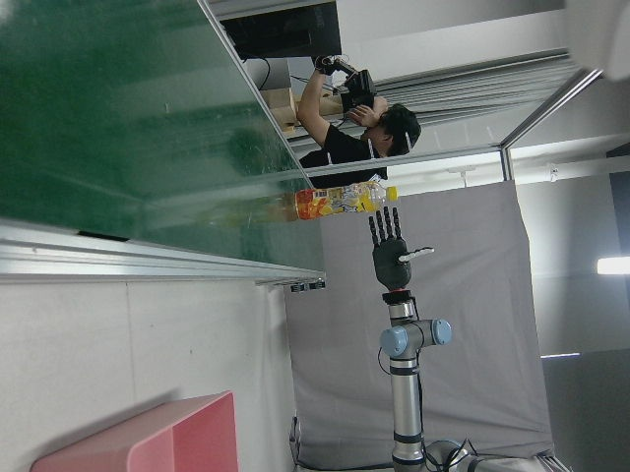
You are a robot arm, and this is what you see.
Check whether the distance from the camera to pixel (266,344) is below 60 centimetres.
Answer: No
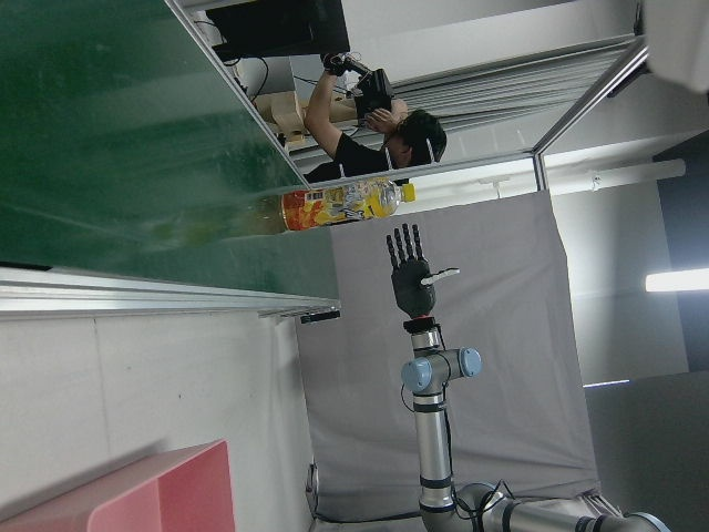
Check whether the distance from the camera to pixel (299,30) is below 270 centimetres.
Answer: Yes
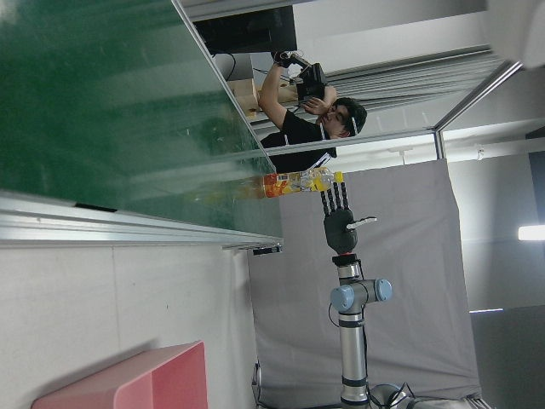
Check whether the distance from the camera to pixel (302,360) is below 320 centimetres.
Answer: Yes
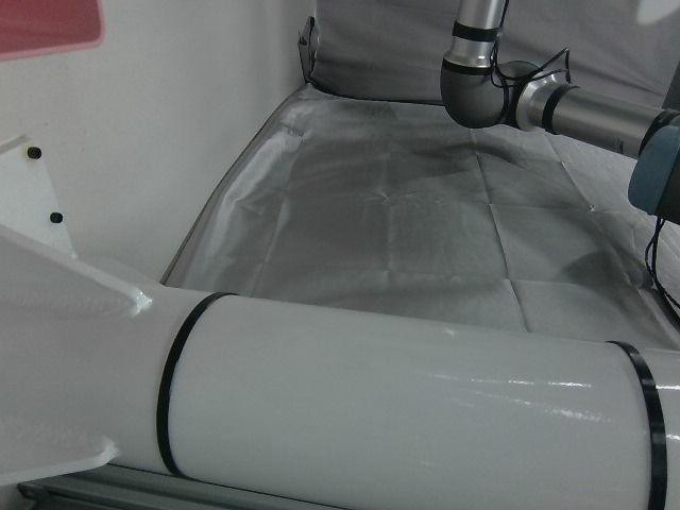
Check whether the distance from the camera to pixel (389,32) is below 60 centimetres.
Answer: No
